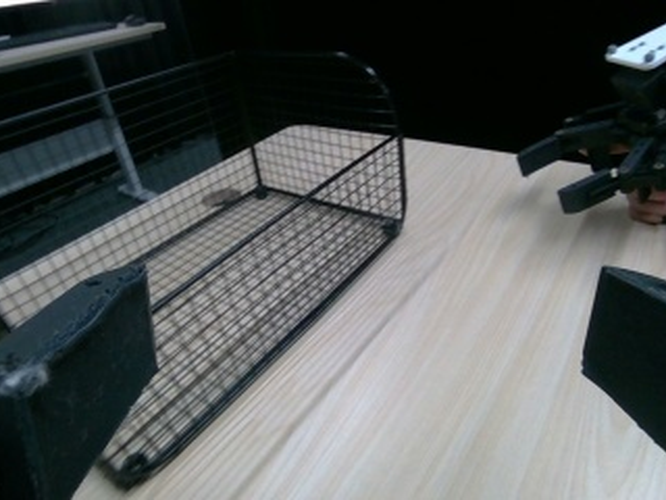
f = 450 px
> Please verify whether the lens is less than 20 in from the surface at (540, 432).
Yes.
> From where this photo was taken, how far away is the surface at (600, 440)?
Maybe 10.0 in.
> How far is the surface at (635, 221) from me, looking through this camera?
About 16.7 in.
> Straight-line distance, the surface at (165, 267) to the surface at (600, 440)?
~15.2 in
